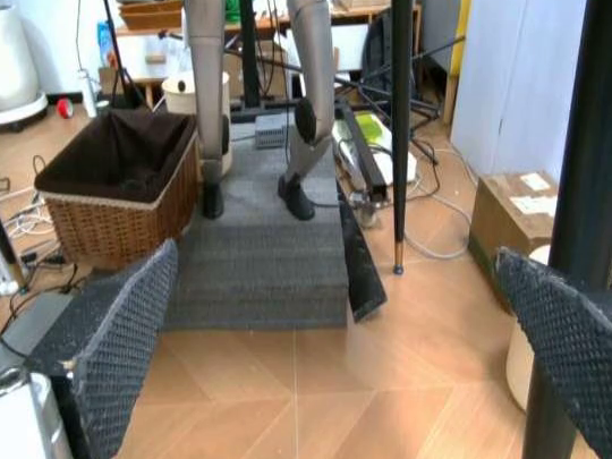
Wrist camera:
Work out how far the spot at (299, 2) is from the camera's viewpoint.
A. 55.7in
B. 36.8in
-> B
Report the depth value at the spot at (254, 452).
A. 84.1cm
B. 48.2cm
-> A
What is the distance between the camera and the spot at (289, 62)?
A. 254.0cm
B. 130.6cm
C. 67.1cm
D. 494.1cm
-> A
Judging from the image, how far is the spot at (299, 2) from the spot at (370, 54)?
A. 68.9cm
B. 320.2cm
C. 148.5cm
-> C
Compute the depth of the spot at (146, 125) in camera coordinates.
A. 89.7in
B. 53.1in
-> B
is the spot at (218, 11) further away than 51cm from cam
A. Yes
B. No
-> A
